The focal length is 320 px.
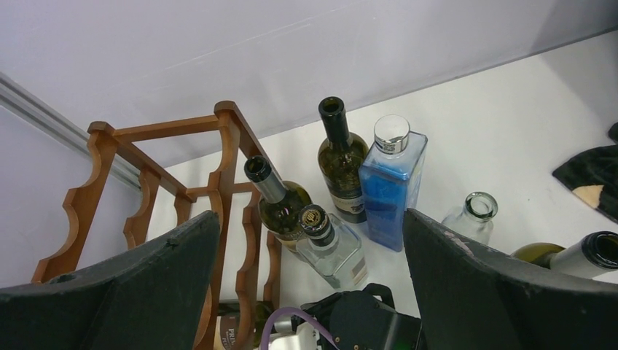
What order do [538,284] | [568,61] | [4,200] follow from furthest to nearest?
[568,61], [4,200], [538,284]

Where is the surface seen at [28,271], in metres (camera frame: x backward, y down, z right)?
(-0.466, 0.143, -0.426)

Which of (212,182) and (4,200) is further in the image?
(4,200)

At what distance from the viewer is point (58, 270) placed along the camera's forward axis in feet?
1.21

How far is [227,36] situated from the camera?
1.712 feet

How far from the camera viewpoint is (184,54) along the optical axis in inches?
20.92

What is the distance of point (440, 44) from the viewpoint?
626mm

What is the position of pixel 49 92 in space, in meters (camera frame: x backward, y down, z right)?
(-0.537, -0.143, -0.455)

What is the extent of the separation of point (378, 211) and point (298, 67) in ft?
1.10

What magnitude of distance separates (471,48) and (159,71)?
2.015 feet

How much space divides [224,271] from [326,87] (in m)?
0.42

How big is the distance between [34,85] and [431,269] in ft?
2.23

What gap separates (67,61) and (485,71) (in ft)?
2.62

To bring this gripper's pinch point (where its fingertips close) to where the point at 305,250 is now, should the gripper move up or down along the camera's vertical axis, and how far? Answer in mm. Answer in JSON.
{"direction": "down", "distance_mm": 72}

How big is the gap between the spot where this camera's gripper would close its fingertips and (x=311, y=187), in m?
0.49

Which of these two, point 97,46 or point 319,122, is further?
point 319,122

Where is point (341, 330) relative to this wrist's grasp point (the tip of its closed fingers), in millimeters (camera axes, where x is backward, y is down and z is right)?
(-139, 124, 27)

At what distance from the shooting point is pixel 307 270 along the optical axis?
56.4 cm

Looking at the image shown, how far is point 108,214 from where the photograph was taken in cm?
66.5

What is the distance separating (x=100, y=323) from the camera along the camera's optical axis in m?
0.07

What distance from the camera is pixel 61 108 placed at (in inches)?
22.29

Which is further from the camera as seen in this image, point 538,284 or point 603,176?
point 603,176

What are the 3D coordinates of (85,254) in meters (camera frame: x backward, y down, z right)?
(-0.585, 0.147, -0.429)

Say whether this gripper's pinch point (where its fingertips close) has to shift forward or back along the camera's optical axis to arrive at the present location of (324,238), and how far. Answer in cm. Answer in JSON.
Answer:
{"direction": "forward", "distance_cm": 17.9}

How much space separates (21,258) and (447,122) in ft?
2.51

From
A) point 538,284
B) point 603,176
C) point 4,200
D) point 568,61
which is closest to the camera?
point 538,284

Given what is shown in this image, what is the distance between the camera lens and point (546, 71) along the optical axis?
657 millimetres
